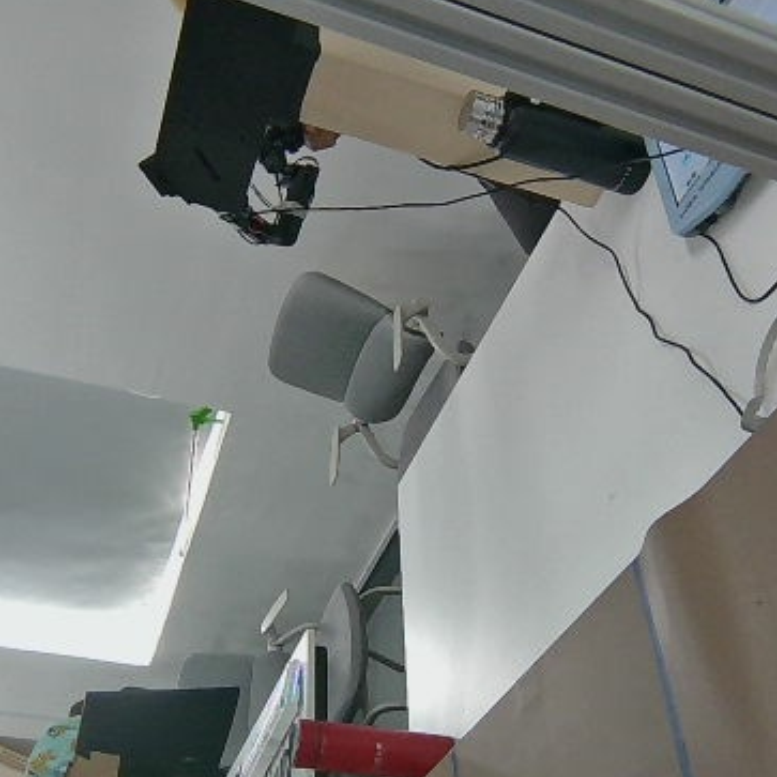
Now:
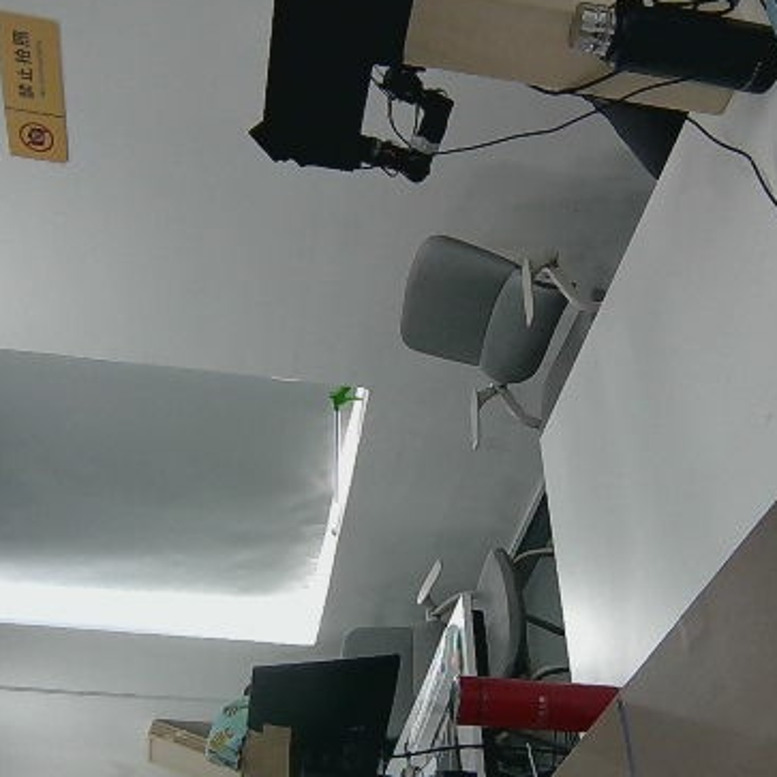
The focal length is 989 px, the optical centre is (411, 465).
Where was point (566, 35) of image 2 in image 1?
[456, 118]
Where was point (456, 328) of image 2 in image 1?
[324, 364]
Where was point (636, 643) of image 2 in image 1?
[474, 694]
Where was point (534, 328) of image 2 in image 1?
[400, 373]
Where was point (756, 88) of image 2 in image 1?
[624, 190]
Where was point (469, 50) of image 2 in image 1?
[364, 117]
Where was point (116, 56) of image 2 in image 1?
[0, 52]
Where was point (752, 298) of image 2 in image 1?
[606, 383]
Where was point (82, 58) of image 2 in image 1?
out of view
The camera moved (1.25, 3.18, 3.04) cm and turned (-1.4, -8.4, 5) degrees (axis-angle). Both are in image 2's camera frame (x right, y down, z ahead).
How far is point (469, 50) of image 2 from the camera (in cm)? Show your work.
In image 1: (364, 117)
Lens distortion: small
With the camera's turn undone = (364, 117) rotated by (1.4, 8.4, -5) degrees = (478, 88)
Parallax in y = 88 - 50 = 38 px
Pixels from centre = 88 - 465 = -377 px
Depth = (focal length * move down - pixels from centre * move ahead) / parallax = (989 * 3.18 - (-377) * 3.04) / 38 = (3145.02 - (-1146.08)) / 38 = 4291.1 / 38 = 112.9 cm
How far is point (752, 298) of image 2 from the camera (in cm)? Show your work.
In image 1: (606, 383)
Lens distortion: small
With the camera's turn undone = (606, 383) rotated by (1.4, 8.4, -5) degrees = (753, 331)
Parallax in y = 331 - 298 = 33 px
Pixels from centre = 331 - 465 = -134 px
Depth = (focal length * move down - pixels from centre * move ahead) / parallax = (989 * 3.18 - (-134) * 3.04) / 33 = (3145.02 - (-407.36)) / 33 = 3552.38 / 33 = 107.6 cm
